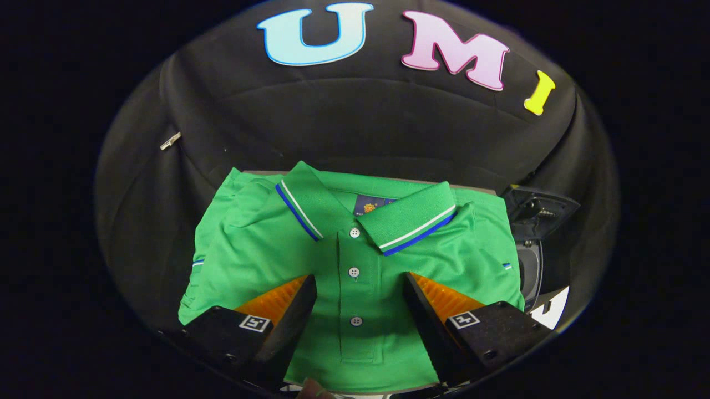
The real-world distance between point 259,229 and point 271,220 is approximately 2 centimetres.
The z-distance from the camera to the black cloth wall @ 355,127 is 60 centimetres.
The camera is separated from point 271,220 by 19 centimetres.
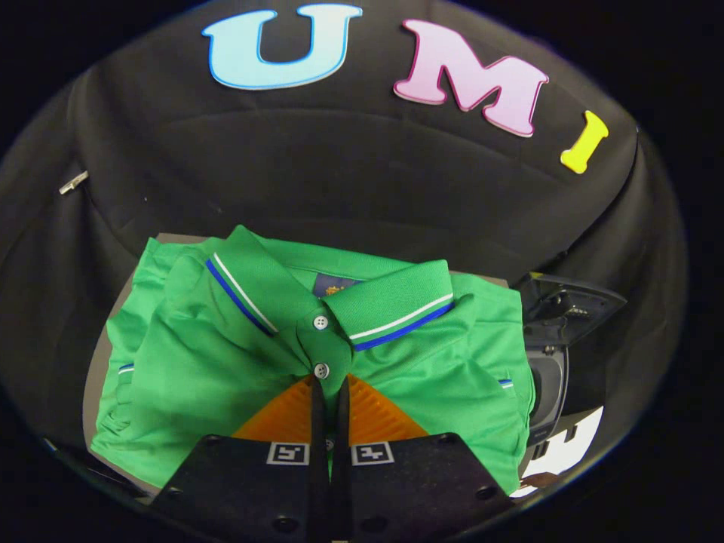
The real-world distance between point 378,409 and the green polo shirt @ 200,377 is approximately 12 centimetres.
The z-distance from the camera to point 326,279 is 20 centimetres.
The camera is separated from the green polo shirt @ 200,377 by 12 centimetres.
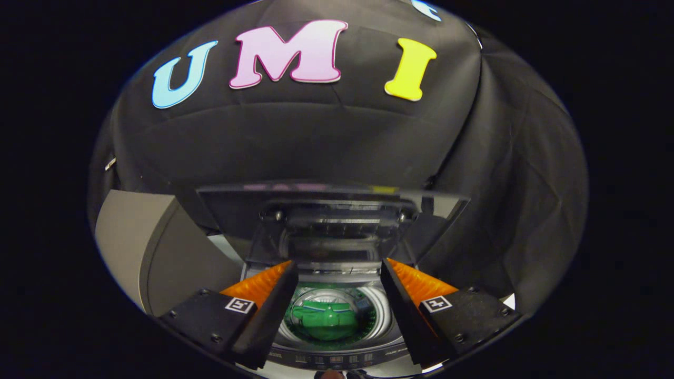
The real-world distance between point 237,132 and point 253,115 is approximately 10 centimetres.
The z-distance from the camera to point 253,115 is 46 centimetres.
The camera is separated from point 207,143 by 49 centimetres.
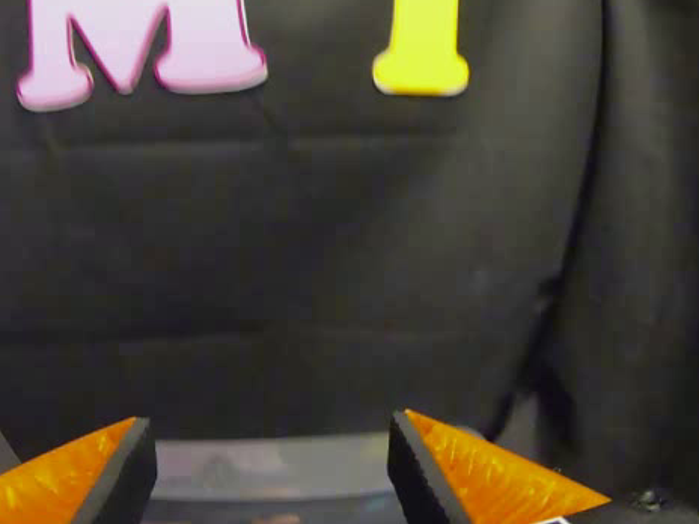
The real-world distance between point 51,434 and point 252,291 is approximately 48 centimetres.
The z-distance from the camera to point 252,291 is 65 centimetres.
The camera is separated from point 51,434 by 69 centimetres.
